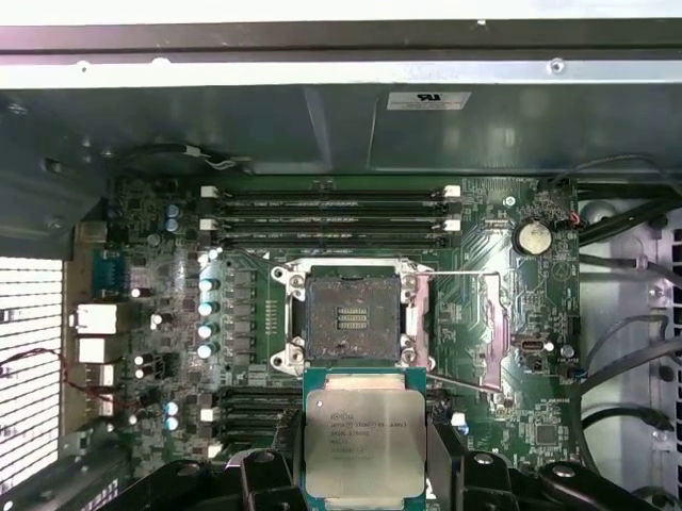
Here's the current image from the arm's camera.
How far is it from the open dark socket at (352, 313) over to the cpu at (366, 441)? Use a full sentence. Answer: The open dark socket at (352, 313) and the cpu at (366, 441) sit about 4.8 in from each other.
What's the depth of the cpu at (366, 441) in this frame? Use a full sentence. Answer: In this image, the depth of the cpu at (366, 441) is roughly 5.9 in.
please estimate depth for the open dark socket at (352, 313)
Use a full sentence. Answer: From the look of it, the open dark socket at (352, 313) is 10.5 in from the camera.
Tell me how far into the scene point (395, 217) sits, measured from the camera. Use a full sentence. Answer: From the lens, point (395, 217) is about 10.6 in away.
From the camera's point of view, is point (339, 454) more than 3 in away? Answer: Yes
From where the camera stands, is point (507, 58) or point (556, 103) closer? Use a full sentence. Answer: Depth-wise, of point (507, 58) and point (556, 103), the nearer is point (507, 58).
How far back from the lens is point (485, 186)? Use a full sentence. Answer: From the look of it, point (485, 186) is 10.6 in from the camera.
